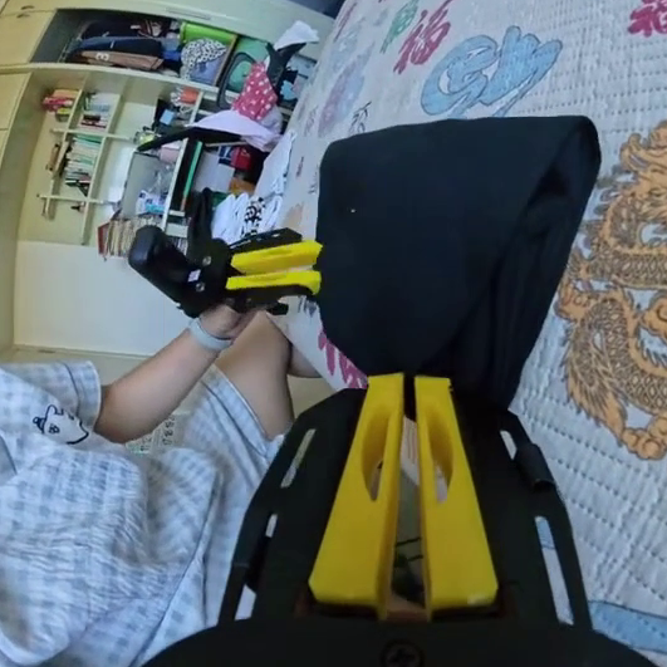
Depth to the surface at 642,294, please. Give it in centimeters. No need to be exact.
11 cm or so.

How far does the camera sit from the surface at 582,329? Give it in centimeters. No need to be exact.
Roughly 14 cm.

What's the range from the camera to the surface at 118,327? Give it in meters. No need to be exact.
Roughly 2.83 m.

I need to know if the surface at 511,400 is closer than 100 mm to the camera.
No

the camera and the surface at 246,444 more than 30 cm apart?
Yes

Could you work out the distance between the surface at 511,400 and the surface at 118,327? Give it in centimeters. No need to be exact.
roughly 330 cm

